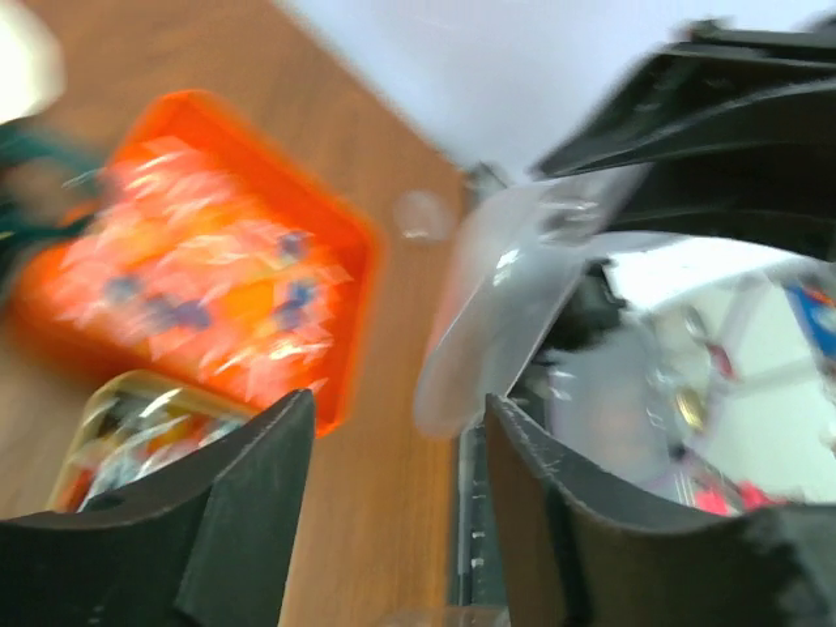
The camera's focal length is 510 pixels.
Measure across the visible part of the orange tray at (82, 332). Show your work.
Real size: about 19.1 cm
Edge pixels: (107, 211), (349, 399)
Size in pixels = sqrt((349 - 107)^2 + (399 - 211)^2) = 306 px
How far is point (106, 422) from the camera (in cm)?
26.9
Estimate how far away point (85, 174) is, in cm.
32.0
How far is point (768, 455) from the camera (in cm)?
220.7
